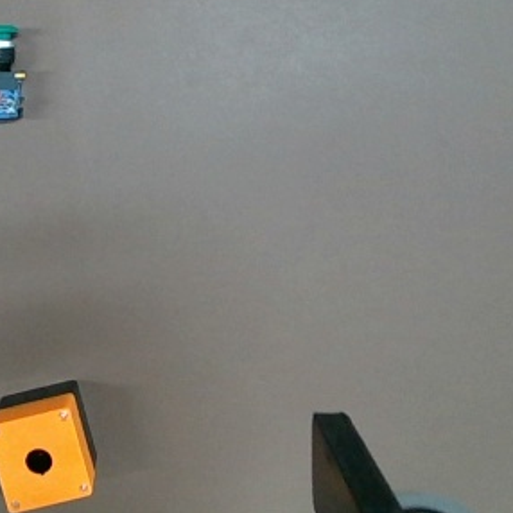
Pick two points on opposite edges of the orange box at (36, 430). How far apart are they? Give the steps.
Physical size: about 9.4 cm
Edges: (27, 391), (55, 502)
Size in pixels = sqrt((55 - 27)^2 + (502 - 391)^2) = 114 px
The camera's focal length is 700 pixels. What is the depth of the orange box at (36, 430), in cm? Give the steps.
Distance from the camera = focal length * physical size / size in pixels = 700 * 9.4 / 114 = 57.7 cm
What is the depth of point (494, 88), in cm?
60.0
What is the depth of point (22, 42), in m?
0.596
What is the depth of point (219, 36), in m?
0.595
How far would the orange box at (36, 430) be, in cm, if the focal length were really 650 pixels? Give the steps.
Distance from the camera = focal length * physical size / size in pixels = 650 * 9.4 / 114 = 53.6 cm
